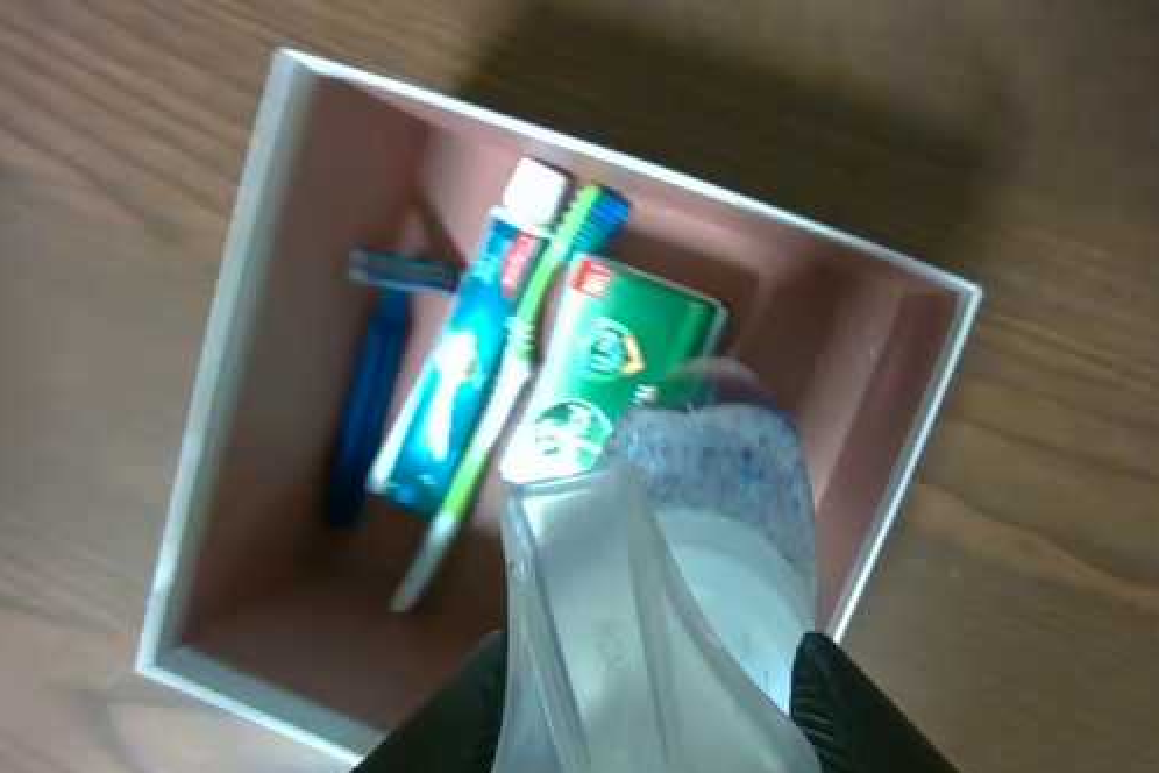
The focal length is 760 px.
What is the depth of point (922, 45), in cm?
25.8
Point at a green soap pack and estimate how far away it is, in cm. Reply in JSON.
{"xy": [636, 324], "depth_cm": 25.6}
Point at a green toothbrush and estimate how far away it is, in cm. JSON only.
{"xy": [596, 217], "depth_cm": 27.2}
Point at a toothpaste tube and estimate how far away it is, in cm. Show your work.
Location: (420, 455)
Endpoints: (447, 322), (502, 348)
Size in the image = sqrt((502 - 447)^2 + (348 - 322)^2) = 61 px
Real size: about 2.2 cm
Depth = focal length * real size / size in the image = 760 * 2.2 / 61 = 27.4 cm
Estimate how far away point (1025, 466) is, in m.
0.275
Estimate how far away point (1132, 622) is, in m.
0.278
